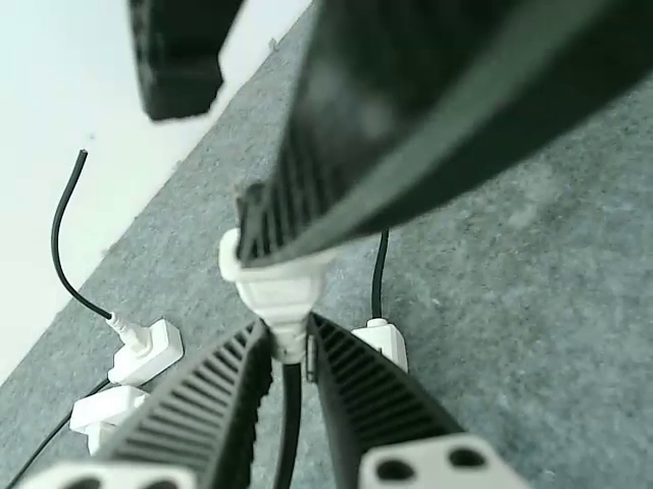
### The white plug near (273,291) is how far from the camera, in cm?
9.9 centimeters

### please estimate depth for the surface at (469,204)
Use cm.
28.8 centimeters

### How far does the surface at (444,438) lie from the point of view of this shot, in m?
0.077 meters

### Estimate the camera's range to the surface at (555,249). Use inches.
9.6 inches

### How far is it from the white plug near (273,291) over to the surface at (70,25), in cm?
43.7 centimeters

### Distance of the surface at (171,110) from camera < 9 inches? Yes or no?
yes

